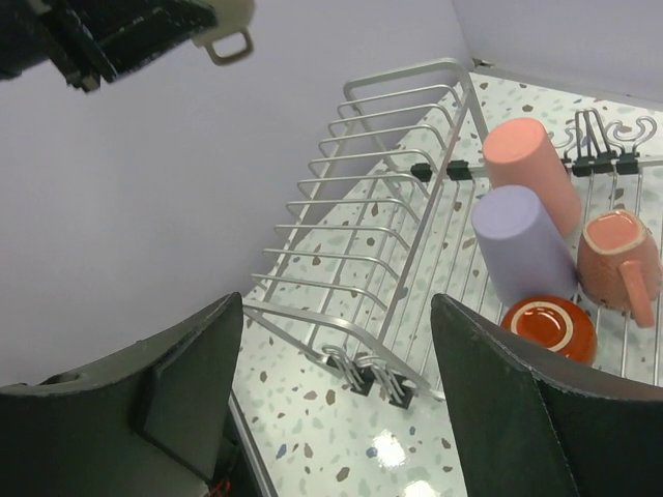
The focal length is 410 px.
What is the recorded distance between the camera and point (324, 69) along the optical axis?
2.217ft

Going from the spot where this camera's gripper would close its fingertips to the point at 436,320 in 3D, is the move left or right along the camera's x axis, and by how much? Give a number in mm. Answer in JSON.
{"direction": "right", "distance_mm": 35}

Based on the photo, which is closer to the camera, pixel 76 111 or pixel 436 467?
pixel 436 467

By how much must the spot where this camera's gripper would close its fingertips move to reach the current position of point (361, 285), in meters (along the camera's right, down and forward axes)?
(0.035, 0.029, 0.486)

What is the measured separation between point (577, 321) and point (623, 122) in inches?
13.82

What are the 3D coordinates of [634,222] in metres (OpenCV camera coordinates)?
(0.246, -0.027, 0.336)

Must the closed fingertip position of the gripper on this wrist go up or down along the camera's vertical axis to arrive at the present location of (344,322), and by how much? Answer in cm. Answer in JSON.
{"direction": "down", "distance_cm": 3.3}

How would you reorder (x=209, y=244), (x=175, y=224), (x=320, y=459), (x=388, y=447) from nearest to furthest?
1. (x=388, y=447)
2. (x=320, y=459)
3. (x=175, y=224)
4. (x=209, y=244)

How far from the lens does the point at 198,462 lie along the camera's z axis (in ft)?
0.337

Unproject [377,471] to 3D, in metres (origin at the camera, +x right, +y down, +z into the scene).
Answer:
(0.044, 0.253, 0.473)

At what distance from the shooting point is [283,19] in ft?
1.989

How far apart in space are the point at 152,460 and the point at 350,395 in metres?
0.491

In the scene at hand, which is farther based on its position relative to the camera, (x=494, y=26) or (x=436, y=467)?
(x=494, y=26)

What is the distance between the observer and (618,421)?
49 mm

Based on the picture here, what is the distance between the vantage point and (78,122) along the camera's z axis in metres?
0.545

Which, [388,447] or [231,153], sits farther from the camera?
[231,153]

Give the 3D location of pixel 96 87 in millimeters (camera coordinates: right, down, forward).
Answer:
(-150, -103, 249)

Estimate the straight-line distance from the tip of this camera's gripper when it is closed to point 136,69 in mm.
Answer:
224

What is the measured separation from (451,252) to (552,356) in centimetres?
50.5

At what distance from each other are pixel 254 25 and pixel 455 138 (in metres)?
0.372

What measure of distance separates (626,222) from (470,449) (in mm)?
324

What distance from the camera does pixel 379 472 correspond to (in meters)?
0.471

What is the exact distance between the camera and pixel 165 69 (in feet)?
1.857

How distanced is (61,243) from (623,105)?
0.836 metres

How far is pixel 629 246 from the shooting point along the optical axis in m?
0.330

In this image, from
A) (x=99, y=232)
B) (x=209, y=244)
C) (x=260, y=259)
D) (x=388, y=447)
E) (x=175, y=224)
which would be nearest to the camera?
(x=388, y=447)

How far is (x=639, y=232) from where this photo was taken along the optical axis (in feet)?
1.085
